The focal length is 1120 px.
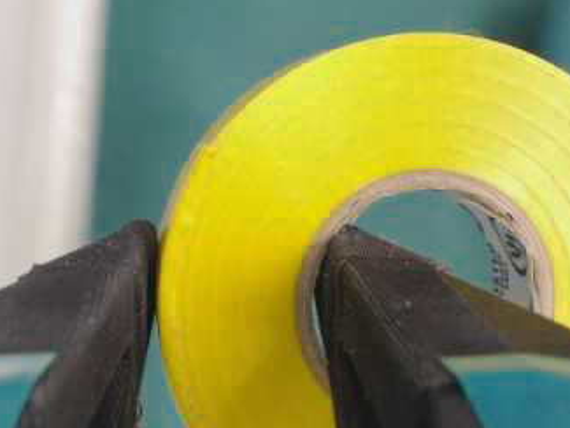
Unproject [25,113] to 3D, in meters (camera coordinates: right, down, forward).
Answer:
(-0.057, -0.022, 0.243)

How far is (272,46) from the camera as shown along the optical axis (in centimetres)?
26.3

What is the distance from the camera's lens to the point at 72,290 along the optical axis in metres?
0.120

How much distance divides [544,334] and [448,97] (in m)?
0.047

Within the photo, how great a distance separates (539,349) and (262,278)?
0.173ft

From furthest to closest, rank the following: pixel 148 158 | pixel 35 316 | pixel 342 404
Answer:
pixel 148 158, pixel 342 404, pixel 35 316

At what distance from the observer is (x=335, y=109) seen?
0.461 ft

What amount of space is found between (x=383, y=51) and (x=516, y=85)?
1.7cm

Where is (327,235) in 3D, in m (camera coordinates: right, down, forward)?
(0.005, 0.003, 0.142)

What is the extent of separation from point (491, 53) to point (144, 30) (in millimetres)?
134

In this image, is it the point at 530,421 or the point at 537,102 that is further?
the point at 537,102

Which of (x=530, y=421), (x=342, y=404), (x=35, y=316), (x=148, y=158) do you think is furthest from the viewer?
(x=148, y=158)

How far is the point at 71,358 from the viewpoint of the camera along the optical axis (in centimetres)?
9.8

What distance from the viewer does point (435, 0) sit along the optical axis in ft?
0.885

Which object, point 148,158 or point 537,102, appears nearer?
point 537,102

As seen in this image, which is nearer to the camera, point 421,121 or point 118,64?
point 421,121

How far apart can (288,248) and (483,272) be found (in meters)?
0.129

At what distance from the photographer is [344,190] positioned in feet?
0.464

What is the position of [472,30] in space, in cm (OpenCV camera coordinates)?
(4.5, -4.4, 27.0)

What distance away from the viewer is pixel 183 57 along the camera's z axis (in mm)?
260

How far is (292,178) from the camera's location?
14.1 centimetres

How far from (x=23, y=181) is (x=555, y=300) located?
0.127 metres

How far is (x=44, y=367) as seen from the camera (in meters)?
0.093
